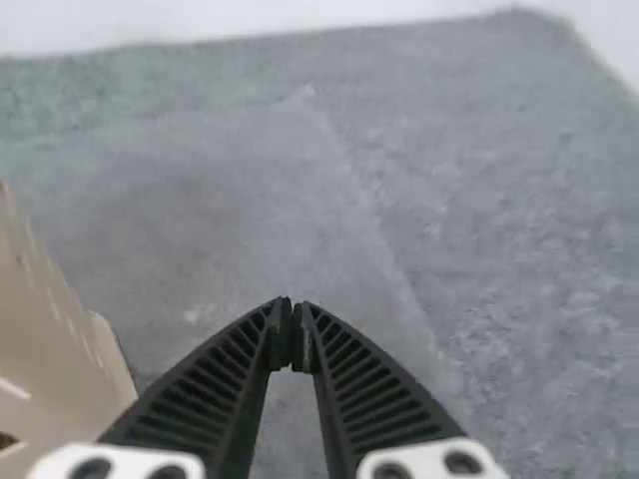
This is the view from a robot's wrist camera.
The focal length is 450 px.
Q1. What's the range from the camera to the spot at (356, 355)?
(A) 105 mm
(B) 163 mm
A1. A

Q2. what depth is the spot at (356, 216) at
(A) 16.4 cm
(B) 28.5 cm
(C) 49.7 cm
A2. B

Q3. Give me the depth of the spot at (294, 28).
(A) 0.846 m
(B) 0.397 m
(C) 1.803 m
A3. B

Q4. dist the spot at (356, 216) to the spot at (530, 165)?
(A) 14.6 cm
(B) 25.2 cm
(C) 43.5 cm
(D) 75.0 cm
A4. A

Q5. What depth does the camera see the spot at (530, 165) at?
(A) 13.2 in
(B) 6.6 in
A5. A

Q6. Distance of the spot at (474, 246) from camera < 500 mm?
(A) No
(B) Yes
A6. B

